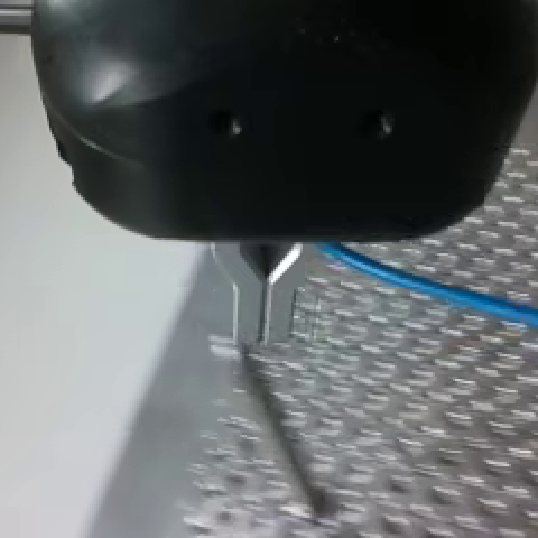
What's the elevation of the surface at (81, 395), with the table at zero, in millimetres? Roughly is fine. It's 0mm up.
